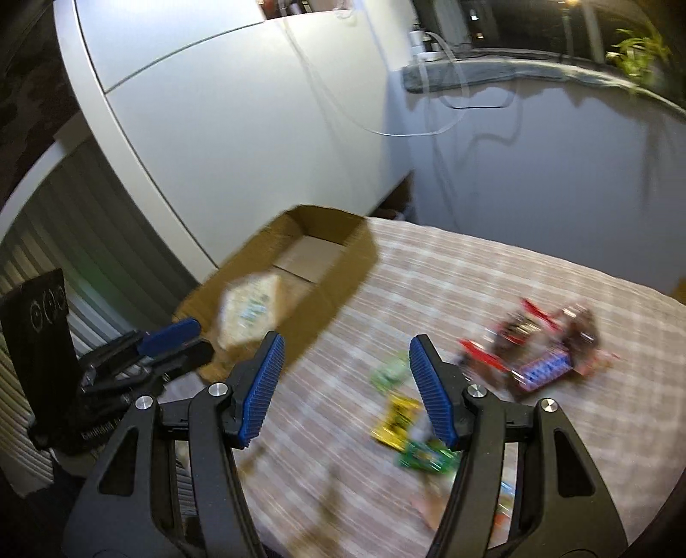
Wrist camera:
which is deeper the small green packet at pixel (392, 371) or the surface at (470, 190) That's the surface at (470, 190).
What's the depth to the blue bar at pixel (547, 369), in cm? Estimated at 16.4 cm.
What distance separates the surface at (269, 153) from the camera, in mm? Estimated at 429 mm.
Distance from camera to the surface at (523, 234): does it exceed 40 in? no
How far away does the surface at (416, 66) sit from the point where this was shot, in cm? 50.6 cm, roughly.
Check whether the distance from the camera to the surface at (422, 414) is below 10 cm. no
